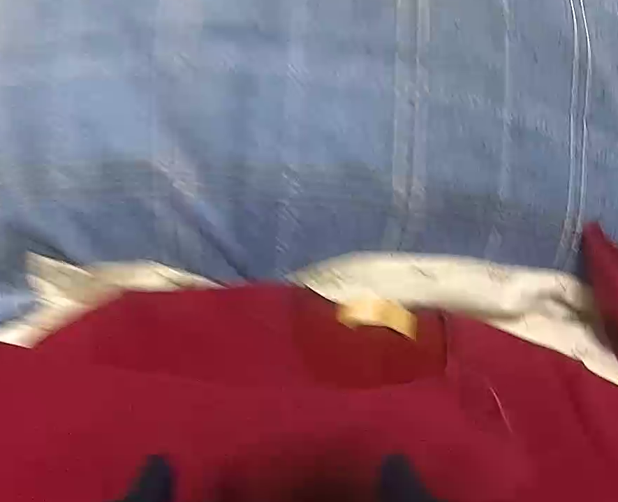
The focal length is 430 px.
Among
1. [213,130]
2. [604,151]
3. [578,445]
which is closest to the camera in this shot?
[578,445]

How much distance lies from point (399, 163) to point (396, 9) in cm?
13.0

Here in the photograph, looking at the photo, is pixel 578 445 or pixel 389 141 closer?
pixel 578 445

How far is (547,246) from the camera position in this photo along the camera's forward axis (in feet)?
1.151

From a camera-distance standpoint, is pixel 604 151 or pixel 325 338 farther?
pixel 604 151

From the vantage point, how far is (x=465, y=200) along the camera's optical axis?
0.334 meters

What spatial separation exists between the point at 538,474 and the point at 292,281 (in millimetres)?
222

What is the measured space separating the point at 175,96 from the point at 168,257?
121mm

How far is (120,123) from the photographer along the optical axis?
0.287m

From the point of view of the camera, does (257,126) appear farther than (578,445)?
Yes

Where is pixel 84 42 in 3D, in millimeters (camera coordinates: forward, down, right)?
(272, -170, -162)

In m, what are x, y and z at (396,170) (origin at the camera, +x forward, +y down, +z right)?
(0.323, -0.063, 0.066)

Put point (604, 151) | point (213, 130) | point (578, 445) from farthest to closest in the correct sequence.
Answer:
point (604, 151), point (213, 130), point (578, 445)

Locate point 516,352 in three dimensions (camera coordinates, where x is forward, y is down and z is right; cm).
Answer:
(29.1, 6.9, 15.7)

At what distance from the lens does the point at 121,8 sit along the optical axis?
0.891 ft

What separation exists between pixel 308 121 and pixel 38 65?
215mm

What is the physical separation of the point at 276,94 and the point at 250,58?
0.034 meters

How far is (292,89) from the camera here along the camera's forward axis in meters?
0.304

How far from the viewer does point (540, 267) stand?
355 millimetres

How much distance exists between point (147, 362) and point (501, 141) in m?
0.316

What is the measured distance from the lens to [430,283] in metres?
0.326

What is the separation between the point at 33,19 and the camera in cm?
25.9

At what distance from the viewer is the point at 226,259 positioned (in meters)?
0.317
